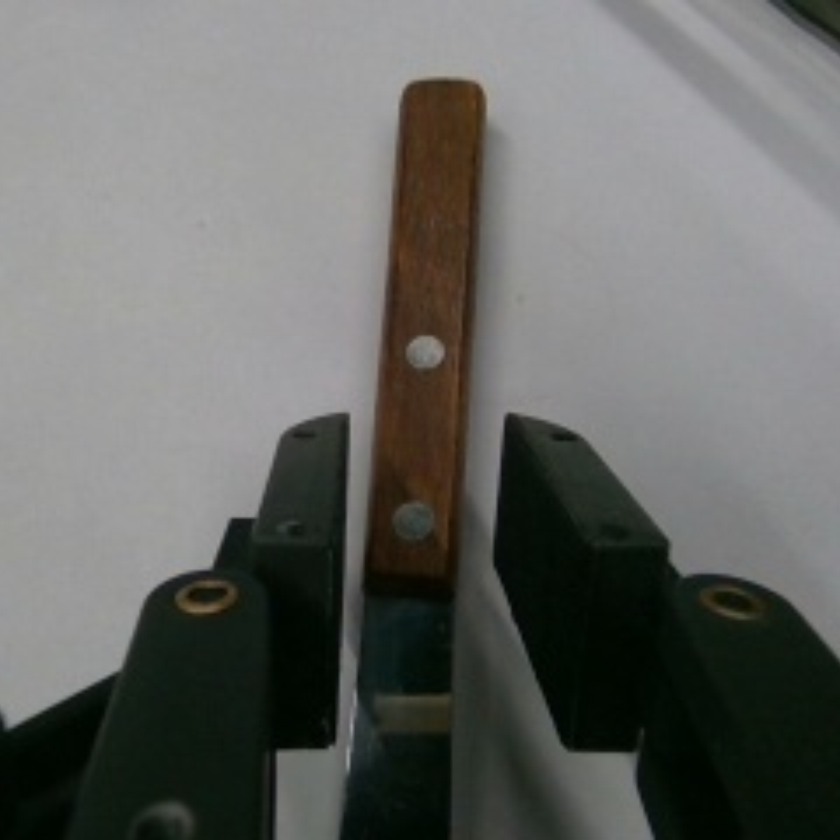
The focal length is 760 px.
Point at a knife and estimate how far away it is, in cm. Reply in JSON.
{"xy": [397, 778], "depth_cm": 8.0}
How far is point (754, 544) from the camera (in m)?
0.11
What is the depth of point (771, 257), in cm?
13.4
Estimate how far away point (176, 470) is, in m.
0.13
